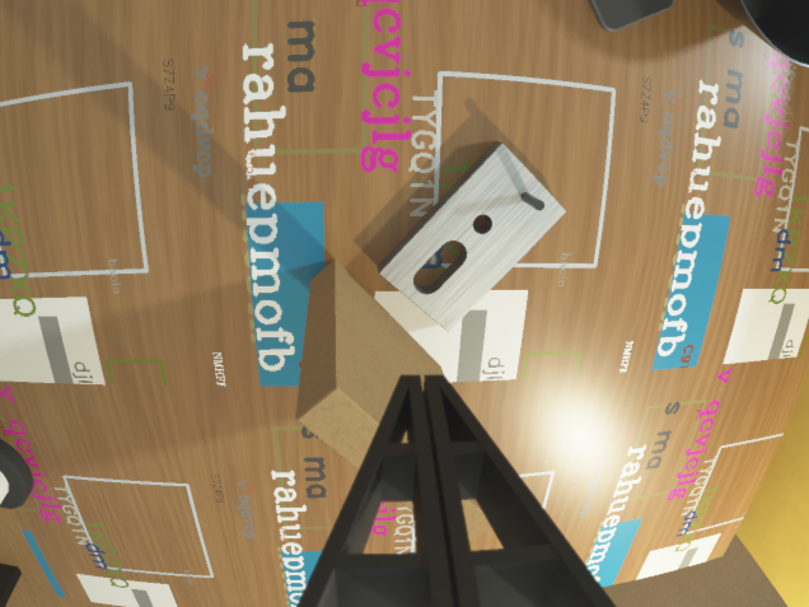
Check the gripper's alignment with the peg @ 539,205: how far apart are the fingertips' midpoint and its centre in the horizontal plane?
About 12.1 cm.
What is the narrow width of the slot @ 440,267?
About 2.2 cm.
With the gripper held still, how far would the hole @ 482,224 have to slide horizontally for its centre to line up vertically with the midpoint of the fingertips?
About 9.6 cm.
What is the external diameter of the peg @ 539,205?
About 0.7 cm.
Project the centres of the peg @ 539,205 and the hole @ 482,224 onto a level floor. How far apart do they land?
About 3.8 cm.
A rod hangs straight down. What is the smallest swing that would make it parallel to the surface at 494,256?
About 90°.
